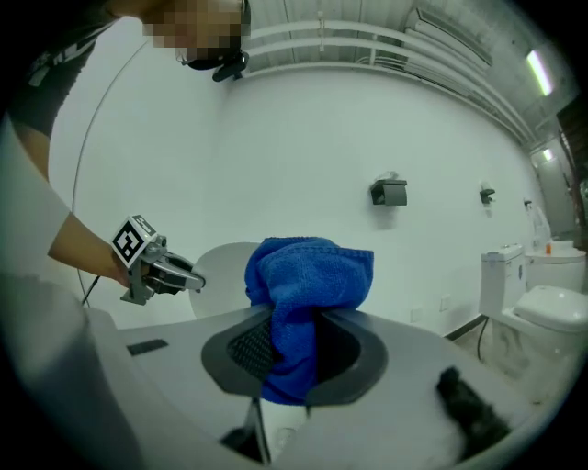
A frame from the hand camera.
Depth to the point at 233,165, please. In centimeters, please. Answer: Around 82.1 centimeters.
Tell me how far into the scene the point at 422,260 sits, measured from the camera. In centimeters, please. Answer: 63.3 centimeters, roughly.
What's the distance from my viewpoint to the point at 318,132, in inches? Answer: 30.9 inches.
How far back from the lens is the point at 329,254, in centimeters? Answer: Close to 9.6 centimeters.
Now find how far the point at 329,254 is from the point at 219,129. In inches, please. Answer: About 52.8 inches.
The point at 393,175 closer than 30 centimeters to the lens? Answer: no
